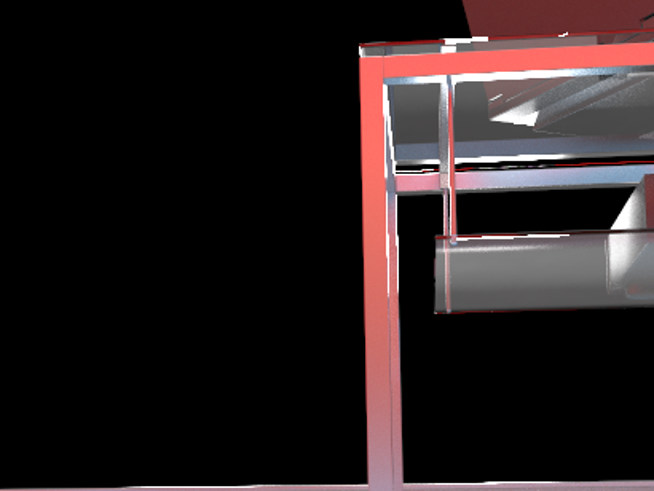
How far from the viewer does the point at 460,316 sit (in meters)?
3.51

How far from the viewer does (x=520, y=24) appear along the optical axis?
1.76 metres

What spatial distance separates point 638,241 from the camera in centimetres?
153

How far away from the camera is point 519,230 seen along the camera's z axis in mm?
3536

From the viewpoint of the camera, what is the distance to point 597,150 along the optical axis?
198cm

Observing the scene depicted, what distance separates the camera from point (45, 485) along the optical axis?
3499 mm

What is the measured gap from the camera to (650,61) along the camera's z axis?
1509mm

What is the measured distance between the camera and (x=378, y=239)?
1.49 meters

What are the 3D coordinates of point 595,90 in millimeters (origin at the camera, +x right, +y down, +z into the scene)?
(316, -182, 1706)

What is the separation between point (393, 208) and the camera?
204 cm
